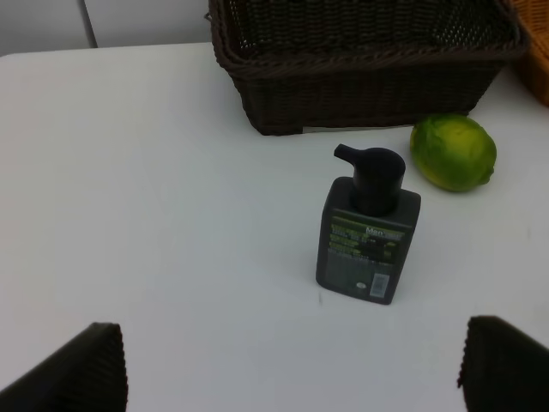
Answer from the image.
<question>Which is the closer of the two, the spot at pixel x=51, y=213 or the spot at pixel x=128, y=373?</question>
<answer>spot at pixel x=128, y=373</answer>
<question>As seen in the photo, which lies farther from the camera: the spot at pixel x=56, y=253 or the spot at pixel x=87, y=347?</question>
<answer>spot at pixel x=56, y=253</answer>
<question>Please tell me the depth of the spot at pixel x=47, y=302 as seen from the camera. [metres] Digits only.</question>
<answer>0.411</answer>
